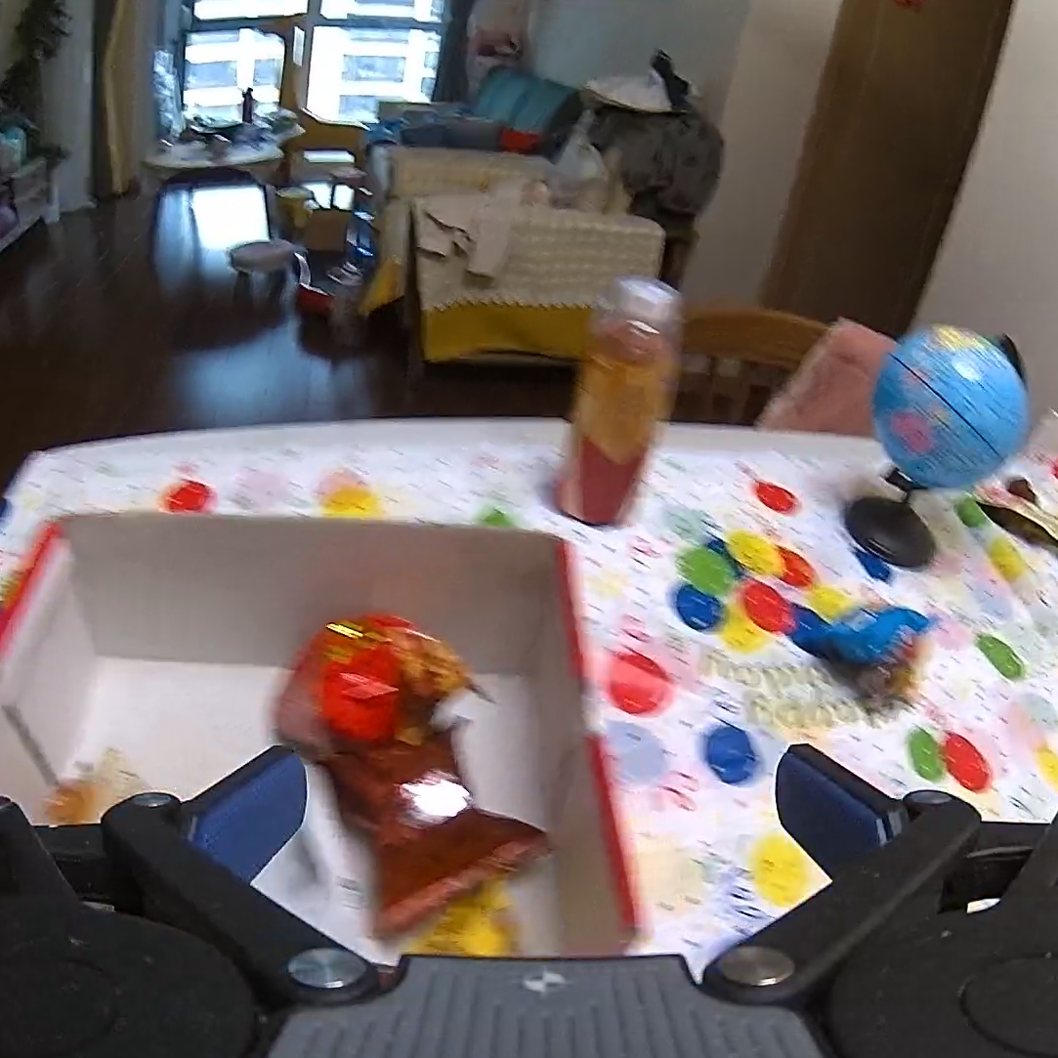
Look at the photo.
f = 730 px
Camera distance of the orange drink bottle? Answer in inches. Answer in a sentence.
The depth is 19.4 inches.
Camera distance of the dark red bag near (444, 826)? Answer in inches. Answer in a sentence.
The depth is 12.0 inches.
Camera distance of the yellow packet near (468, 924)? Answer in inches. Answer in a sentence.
The depth is 11.2 inches.
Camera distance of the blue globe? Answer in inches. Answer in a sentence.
The depth is 19.3 inches.
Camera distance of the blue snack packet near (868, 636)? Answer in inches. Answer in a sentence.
The depth is 18.0 inches.
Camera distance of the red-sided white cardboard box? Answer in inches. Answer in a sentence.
The depth is 14.6 inches.
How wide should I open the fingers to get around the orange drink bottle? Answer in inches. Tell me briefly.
Roughly 2.7 inches.
